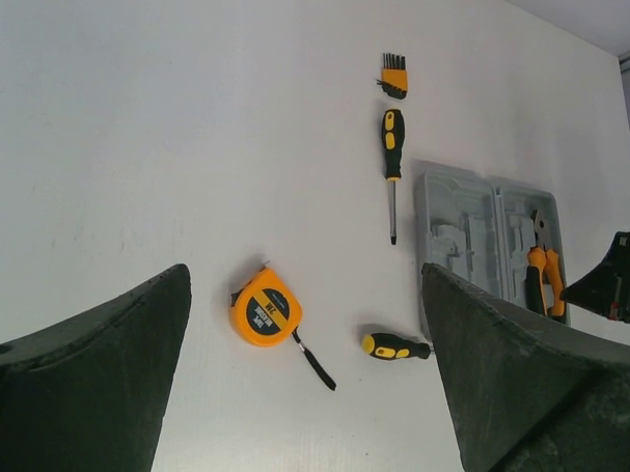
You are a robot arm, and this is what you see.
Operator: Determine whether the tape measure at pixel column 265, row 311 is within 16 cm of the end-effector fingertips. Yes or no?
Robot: no
